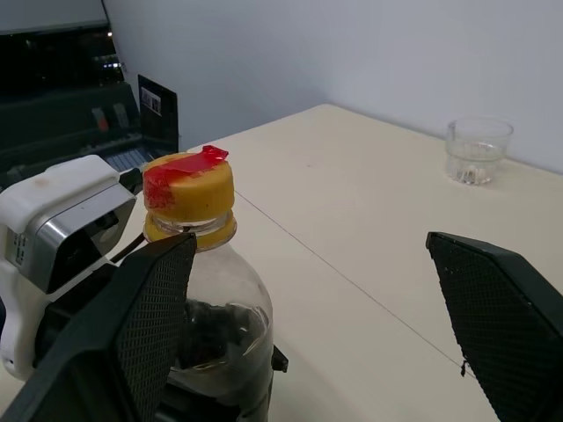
Prompt: The spot at pixel column 228, row 180 is less than 20 centimetres from camera, true? Answer yes or no.
Response: Yes.

Prompt: Please tell me the depth of the spot at pixel column 353, row 287 as seen from the camera.
Response: 36.6 centimetres.

Prompt: How far does the spot at pixel column 179, row 194 lie from the point of view of this shot?
Response: 10.2 centimetres.

Prompt: Of the spot at pixel column 151, row 257 and the spot at pixel column 57, row 319, which has the smaller depth?
Response: The spot at pixel column 151, row 257.

Prompt: Quick one: depth of the spot at pixel column 180, row 265?
Response: 8.8 centimetres.

Prompt: what is distance of the spot at pixel column 131, row 397 to the camera
Response: 6.2 centimetres.

Prompt: How far does the spot at pixel column 180, row 265 sit from the spot at pixel column 179, row 194?
Response: 2.3 centimetres.

